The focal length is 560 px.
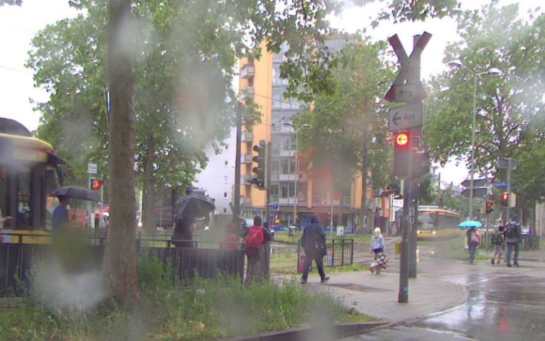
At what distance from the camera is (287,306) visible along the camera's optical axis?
318 inches

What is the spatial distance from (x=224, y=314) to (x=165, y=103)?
85.0ft

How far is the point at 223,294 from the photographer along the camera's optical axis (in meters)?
7.88

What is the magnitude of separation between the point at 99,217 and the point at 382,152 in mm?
6322

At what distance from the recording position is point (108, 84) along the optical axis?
23.0ft

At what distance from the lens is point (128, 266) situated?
678cm

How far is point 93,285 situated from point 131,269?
22.9 inches

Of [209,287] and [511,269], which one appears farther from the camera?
[511,269]

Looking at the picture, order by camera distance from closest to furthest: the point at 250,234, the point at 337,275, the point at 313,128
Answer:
the point at 250,234
the point at 337,275
the point at 313,128

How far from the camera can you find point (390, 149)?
11.3 m

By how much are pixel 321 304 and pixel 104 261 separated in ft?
12.0

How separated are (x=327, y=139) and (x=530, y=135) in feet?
67.6

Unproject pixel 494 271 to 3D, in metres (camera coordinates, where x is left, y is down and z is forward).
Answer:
(-8.35, 3.78, 22.43)

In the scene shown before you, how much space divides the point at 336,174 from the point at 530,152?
105 ft

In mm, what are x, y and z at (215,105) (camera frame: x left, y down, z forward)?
(3360, -3608, 32717)

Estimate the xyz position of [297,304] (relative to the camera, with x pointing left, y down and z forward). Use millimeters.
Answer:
(-370, 1951, 8430)

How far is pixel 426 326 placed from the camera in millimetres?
8112

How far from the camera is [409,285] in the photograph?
13028 millimetres

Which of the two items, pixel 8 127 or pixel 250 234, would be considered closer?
pixel 8 127

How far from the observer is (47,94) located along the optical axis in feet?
82.8

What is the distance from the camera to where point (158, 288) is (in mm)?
6956

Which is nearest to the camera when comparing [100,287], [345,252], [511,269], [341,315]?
[100,287]

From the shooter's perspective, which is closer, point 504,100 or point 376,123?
point 376,123
